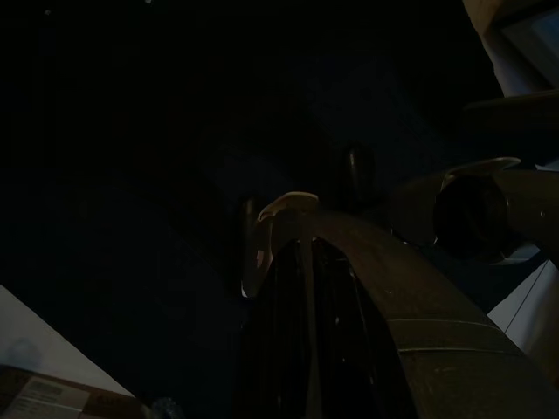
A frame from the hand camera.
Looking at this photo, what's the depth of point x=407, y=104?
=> 0.623 m, roughly.
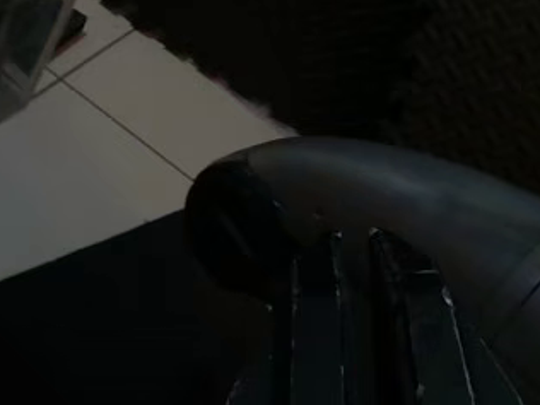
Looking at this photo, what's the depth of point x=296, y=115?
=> 0.928 m, roughly.
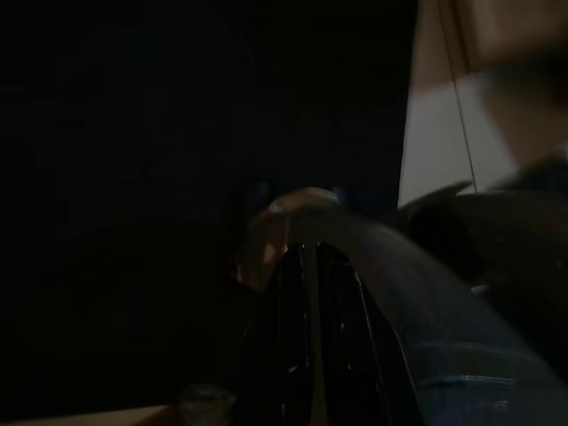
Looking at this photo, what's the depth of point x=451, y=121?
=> 0.728 m, roughly.
